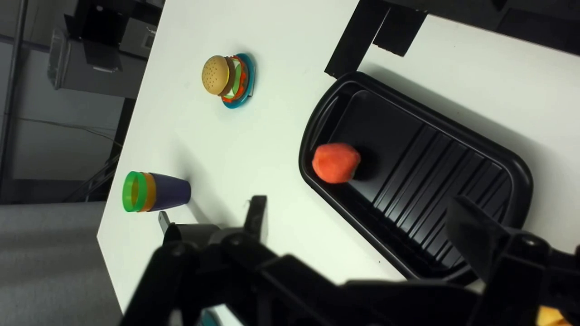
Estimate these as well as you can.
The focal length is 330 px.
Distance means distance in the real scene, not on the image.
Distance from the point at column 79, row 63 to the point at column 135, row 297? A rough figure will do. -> about 2.5 metres
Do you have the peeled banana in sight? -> no
